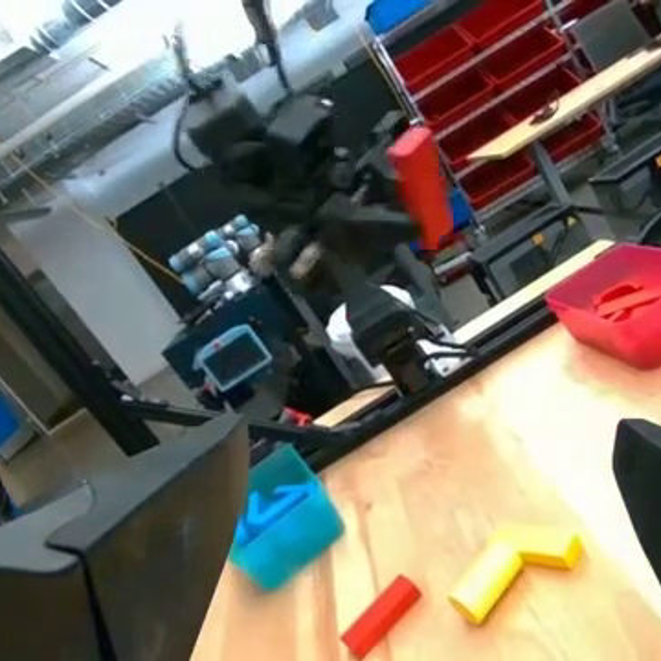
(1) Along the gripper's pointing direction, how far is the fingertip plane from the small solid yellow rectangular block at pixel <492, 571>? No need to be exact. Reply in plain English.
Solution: About 0.28 m.
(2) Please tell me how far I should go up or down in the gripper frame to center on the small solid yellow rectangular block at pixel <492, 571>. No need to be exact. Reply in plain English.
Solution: Shift 0.28 m down to line up.
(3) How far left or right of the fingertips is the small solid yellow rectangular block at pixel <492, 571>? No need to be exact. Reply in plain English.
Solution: Just about 0.08 m right.
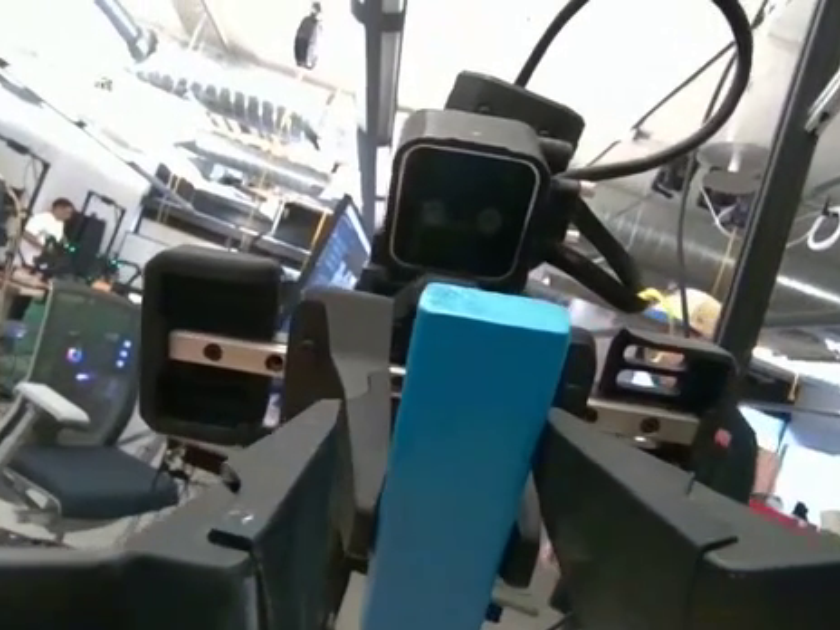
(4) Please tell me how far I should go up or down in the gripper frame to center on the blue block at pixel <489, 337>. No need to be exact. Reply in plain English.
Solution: Shift 0.02 m up to line up.
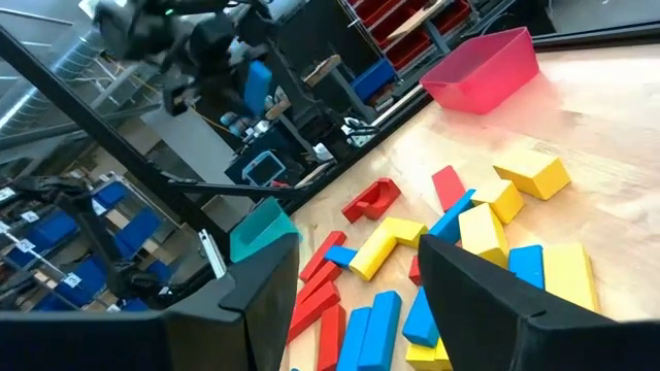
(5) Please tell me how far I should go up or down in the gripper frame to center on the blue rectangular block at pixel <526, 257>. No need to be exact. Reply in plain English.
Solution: Shift 0.08 m down to line up.
